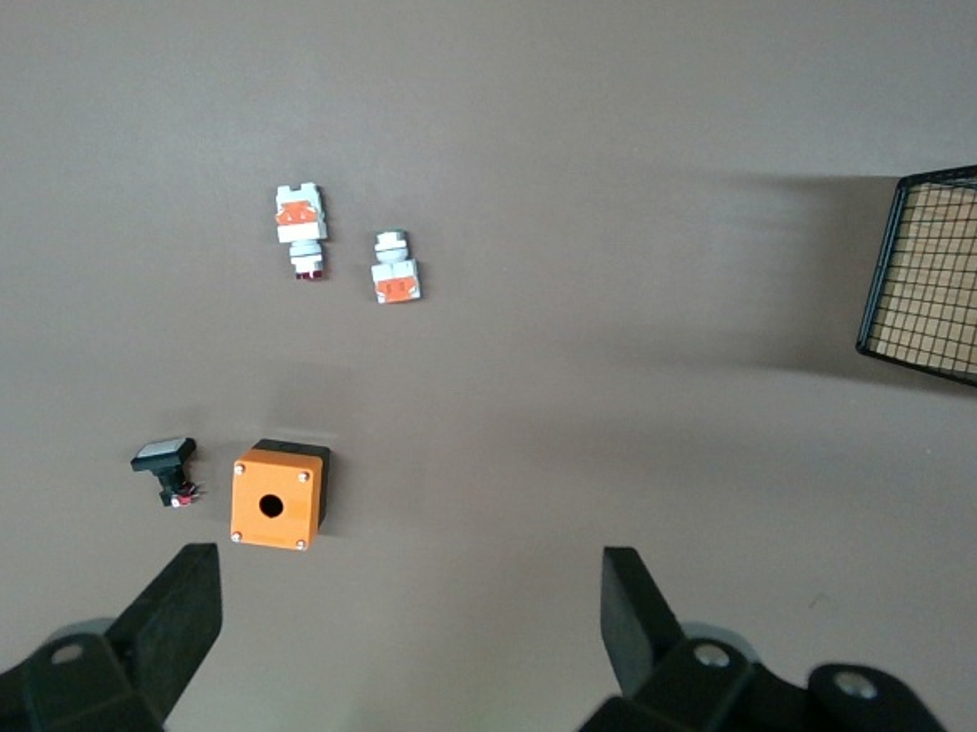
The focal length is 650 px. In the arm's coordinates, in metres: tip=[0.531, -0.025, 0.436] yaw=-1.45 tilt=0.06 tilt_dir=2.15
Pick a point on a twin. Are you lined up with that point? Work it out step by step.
Twin: at (397, 268)
Going straight down, the gripper lands at: (466, 350)
Offset right in the picture ≈ -0.058 m
Offset up in the picture ≈ 0.078 m
Picture right, in the arm's axes = (cos(yaw), sin(yaw)) = (cos(-1.45), sin(-1.45)) = (0.121, -0.993)
Picture up, in the arm's axes = (-sin(yaw), cos(yaw)) = (0.993, 0.121)
Move = offset right * picture right + offset up * picture up = -0.058 * (0.121, -0.993) + 0.078 * (0.993, 0.121) = (0.070, 0.067) m
New position = tip + move = (0.531, -0.025) + (0.070, 0.067) = (0.601, 0.042) m
Length of the move = sqrt(0.070^2 + 0.067^2) = 0.097 m
Lined up (within 0.02 m)? 0.097 >= 0.02, so no
